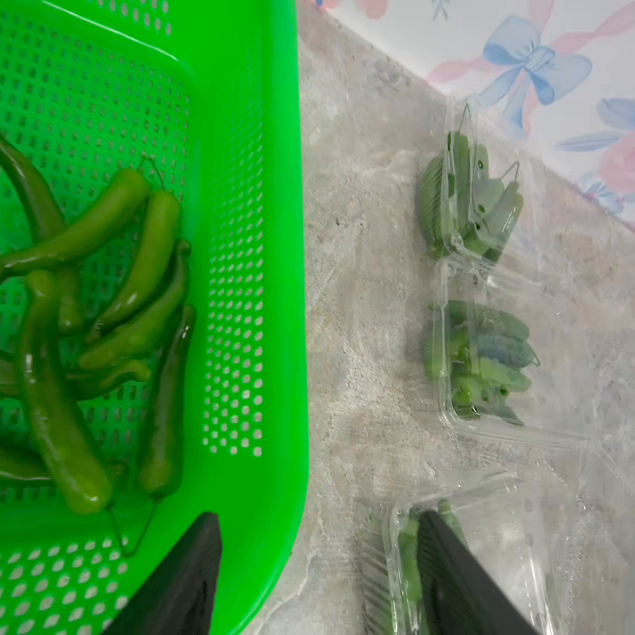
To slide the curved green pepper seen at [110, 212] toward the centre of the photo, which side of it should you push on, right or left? Left
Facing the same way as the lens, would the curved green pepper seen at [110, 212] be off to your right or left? Left
